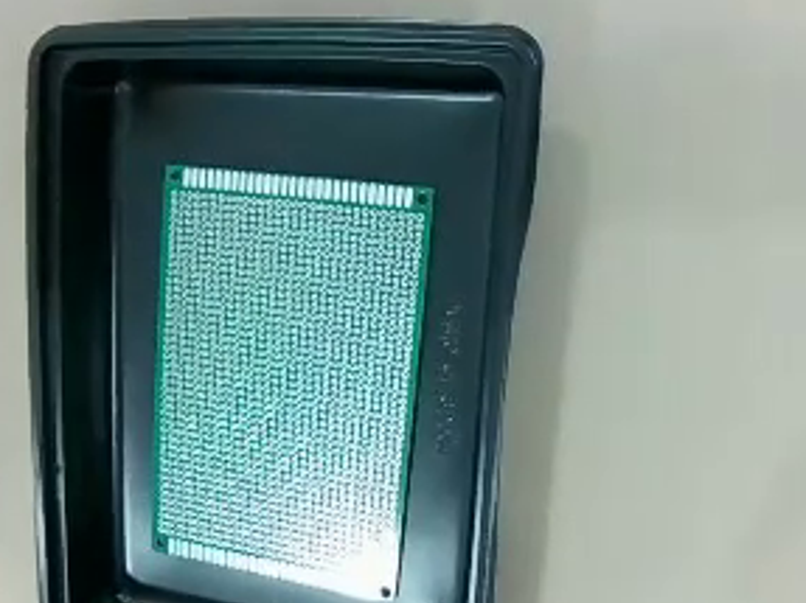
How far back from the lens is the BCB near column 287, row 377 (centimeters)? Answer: Close to 28.4 cm.
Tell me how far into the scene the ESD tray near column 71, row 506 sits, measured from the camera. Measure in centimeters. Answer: 28.7 cm from the camera.
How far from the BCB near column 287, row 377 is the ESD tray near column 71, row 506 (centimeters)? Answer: Around 7.7 cm, point to point.
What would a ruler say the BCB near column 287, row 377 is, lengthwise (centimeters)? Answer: My estimate is 11.9 cm.
